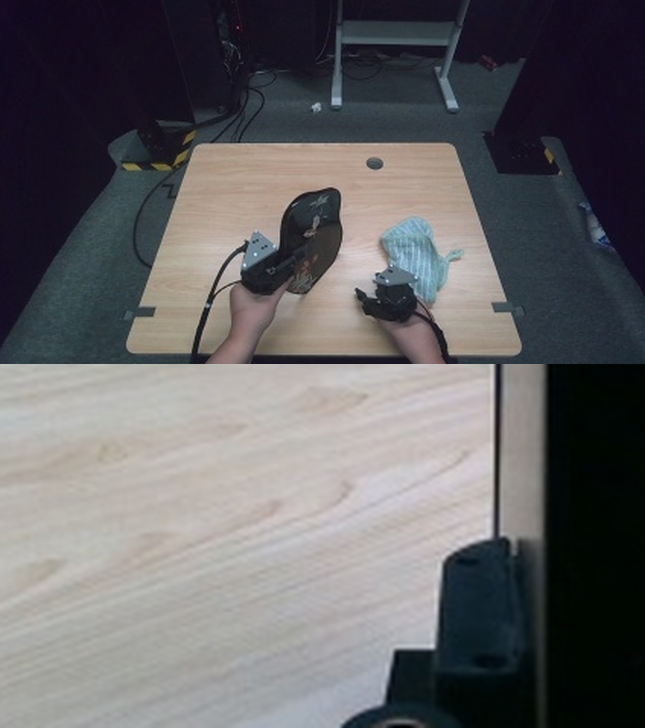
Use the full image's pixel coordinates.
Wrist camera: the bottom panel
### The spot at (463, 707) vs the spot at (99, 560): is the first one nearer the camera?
yep

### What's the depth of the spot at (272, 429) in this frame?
It's roughly 38.0 cm from the lens.

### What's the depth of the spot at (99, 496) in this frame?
Roughly 33.2 cm from the viewpoint.

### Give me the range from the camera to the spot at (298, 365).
42.7 cm, roughly.

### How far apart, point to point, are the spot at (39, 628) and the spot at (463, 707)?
It comes to 22.3 cm.

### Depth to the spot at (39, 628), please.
Depth: 27.9 cm.

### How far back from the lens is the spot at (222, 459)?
That's 35.8 cm.

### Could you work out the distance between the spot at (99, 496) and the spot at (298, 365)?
I'd say 14.1 cm.

